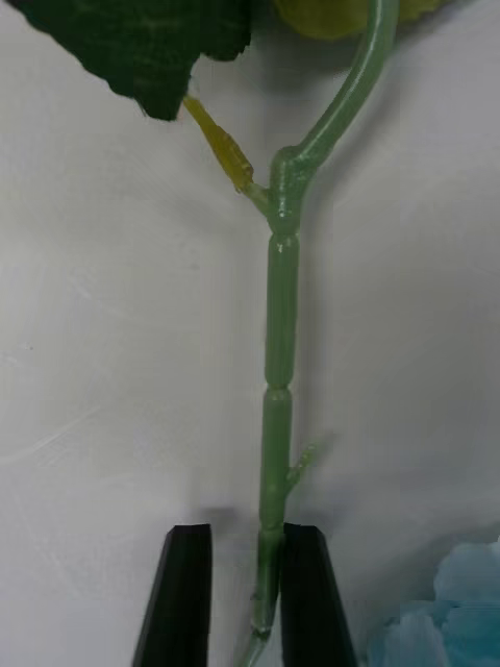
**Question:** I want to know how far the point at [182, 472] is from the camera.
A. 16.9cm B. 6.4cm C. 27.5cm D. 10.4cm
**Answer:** D. 10.4cm

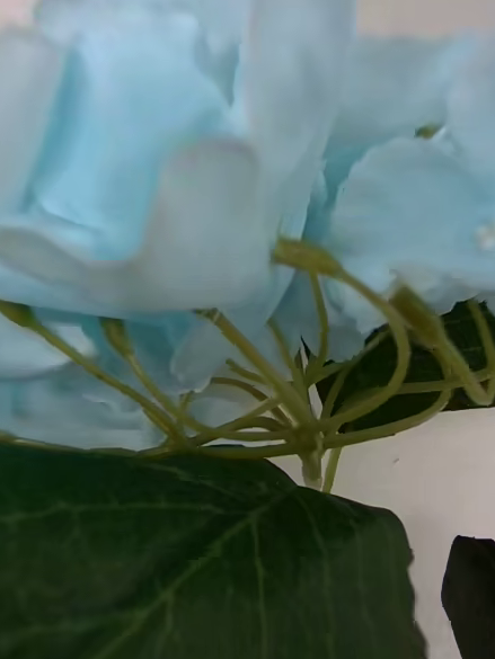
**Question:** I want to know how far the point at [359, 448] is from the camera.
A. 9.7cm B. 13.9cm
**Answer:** B. 13.9cm

